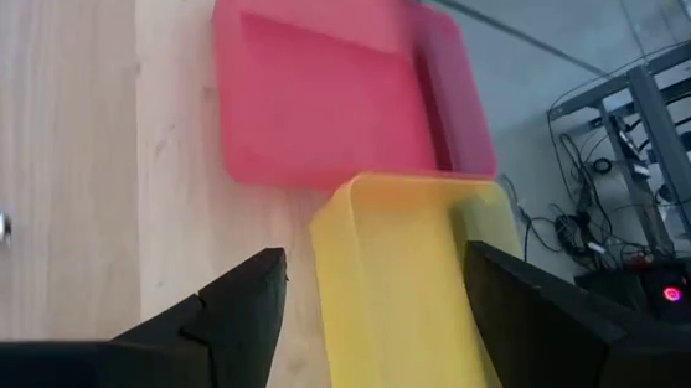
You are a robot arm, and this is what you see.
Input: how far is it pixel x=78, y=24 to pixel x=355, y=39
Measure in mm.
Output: 257 mm
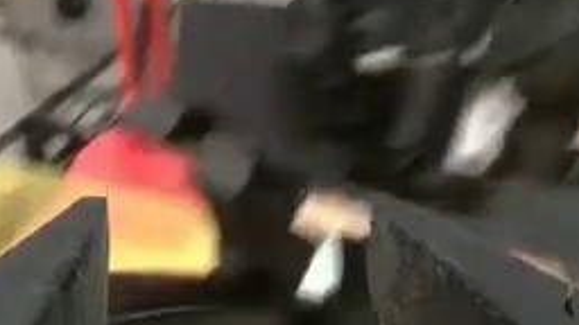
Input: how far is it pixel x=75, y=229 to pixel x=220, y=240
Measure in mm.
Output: 165 mm
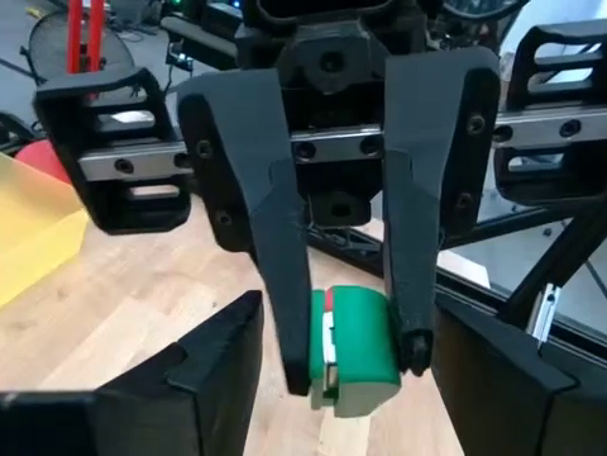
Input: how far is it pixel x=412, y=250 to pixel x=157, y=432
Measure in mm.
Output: 57 mm
